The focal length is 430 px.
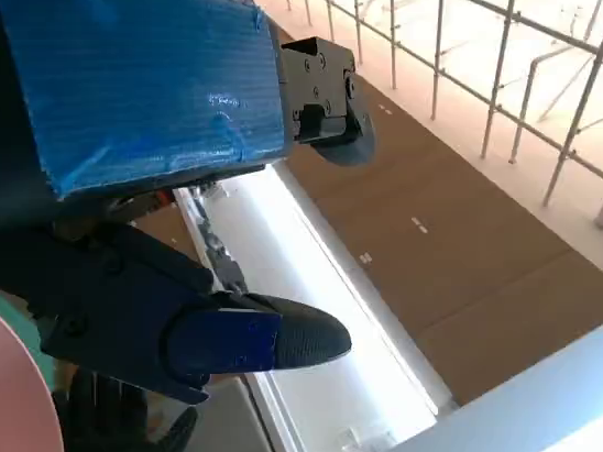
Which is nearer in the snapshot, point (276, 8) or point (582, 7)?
point (582, 7)

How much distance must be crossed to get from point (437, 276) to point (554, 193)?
3.854ft

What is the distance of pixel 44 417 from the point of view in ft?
0.998

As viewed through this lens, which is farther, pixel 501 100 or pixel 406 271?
pixel 501 100

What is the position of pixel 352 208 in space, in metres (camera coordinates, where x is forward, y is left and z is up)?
(2.472, -0.290, 0.099)

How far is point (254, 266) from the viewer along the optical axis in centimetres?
251.5

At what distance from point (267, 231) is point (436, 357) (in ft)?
4.144

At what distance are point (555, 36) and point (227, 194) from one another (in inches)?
86.36

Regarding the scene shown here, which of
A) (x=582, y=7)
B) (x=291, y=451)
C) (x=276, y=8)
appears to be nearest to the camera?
(x=291, y=451)

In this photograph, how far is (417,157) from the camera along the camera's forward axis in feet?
8.686

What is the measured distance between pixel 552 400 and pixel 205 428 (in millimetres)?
1078

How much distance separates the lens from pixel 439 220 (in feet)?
7.606

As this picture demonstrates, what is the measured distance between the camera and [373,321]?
2.094m

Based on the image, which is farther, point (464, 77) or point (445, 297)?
point (464, 77)

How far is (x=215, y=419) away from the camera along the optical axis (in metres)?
1.466

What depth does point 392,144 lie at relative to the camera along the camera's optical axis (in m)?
2.753

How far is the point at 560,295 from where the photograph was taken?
6.380ft

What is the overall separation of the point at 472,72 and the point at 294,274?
6.537ft

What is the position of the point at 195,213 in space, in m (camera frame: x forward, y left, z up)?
(2.736, 0.676, 0.077)

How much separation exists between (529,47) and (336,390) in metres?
2.374

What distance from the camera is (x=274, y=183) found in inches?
115.80

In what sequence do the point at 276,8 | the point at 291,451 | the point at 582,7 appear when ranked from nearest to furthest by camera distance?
1. the point at 291,451
2. the point at 582,7
3. the point at 276,8

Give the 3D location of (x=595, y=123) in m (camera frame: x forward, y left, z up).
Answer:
(2.576, -1.735, 0.603)
